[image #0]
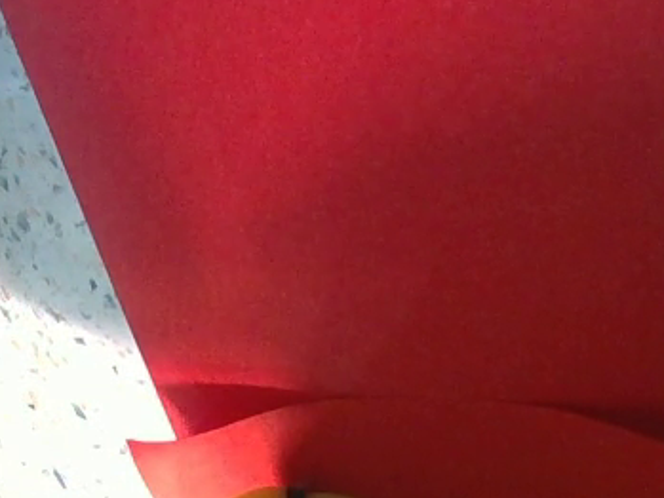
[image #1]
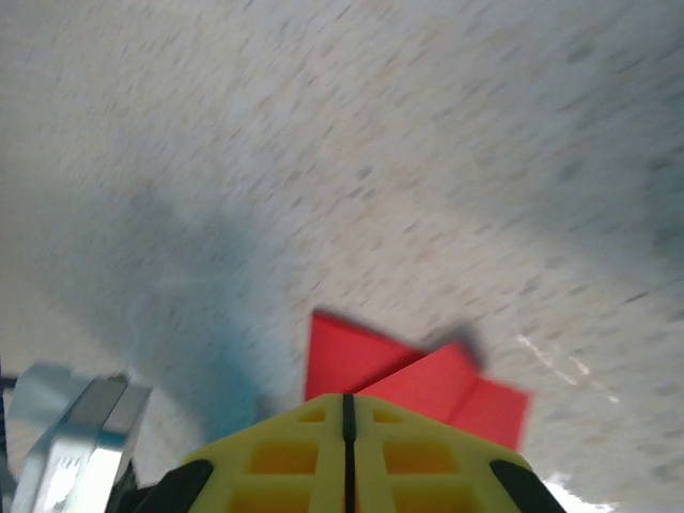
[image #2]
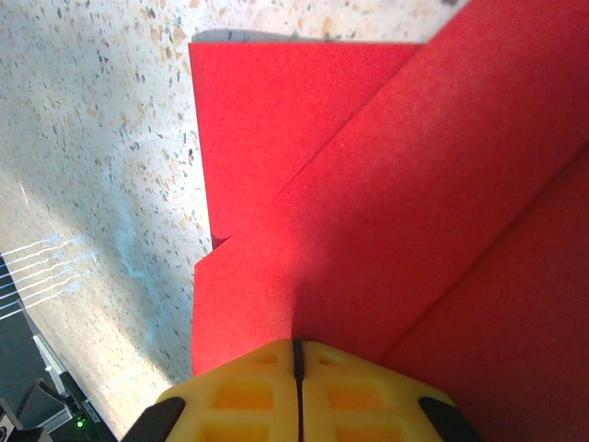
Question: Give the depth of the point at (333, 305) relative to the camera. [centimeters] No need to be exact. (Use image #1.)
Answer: 18

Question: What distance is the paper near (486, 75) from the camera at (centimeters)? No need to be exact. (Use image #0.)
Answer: 6

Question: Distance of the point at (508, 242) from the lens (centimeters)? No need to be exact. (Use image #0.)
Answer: 6

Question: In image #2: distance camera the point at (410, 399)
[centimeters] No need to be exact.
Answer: 6

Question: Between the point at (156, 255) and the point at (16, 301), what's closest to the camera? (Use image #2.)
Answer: point at (156, 255)

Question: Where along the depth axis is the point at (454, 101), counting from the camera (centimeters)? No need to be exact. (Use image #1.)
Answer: 14

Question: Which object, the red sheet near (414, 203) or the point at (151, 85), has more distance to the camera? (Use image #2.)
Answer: point at (151, 85)

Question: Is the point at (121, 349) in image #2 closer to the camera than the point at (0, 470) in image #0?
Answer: no

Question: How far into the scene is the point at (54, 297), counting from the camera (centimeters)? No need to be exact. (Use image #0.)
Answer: 12

